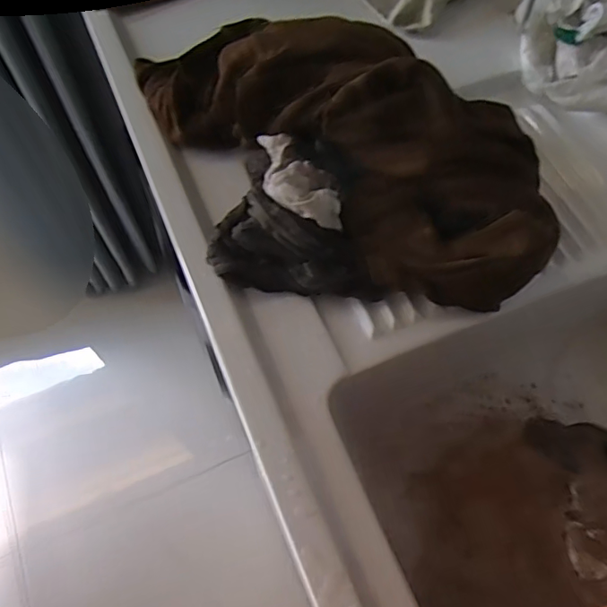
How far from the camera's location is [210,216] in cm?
45.1

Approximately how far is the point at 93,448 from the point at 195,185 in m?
1.046

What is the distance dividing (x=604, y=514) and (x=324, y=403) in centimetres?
17.9

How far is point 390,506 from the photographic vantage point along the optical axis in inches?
18.17

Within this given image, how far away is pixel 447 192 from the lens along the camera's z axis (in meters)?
0.388

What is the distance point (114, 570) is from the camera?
4.057ft

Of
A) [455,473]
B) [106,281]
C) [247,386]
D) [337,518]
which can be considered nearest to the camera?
[337,518]

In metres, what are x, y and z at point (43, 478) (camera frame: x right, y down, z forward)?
(-0.602, 0.405, 1.204)

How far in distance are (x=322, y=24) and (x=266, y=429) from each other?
1.075 ft

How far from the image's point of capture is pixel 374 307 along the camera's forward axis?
0.416 m

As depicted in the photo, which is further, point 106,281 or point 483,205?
point 106,281

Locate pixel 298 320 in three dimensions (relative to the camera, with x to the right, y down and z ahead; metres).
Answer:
(-0.004, 0.013, 0.407)

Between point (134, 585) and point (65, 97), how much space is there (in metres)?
1.097

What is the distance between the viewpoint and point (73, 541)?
3.943 feet

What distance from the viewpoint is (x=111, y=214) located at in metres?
1.220

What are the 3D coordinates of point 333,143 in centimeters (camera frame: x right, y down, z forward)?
(2.4, -12.6, 41.3)

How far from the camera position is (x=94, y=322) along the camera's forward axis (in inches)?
57.34

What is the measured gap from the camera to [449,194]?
389mm

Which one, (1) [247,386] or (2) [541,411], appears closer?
(1) [247,386]

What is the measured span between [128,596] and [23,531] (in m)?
0.294

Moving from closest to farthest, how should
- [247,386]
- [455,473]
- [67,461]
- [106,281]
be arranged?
[247,386] → [455,473] → [67,461] → [106,281]

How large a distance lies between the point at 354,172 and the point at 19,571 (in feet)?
3.870

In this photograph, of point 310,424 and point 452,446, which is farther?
point 452,446
